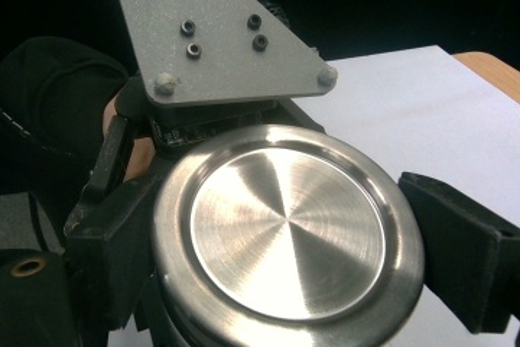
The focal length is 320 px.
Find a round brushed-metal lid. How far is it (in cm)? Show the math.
Position in the image: (289, 232)
Edge pixels: (153, 235), (418, 235)
Apparent size = 418 − 153 = 265 px
Actual size ≈ 6.5 cm
Distance = focal length × actual size / apparent size = 320 × 6.5 / 265 = 7.8 cm
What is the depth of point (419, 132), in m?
0.375
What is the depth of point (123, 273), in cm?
6.9
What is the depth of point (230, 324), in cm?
6.3
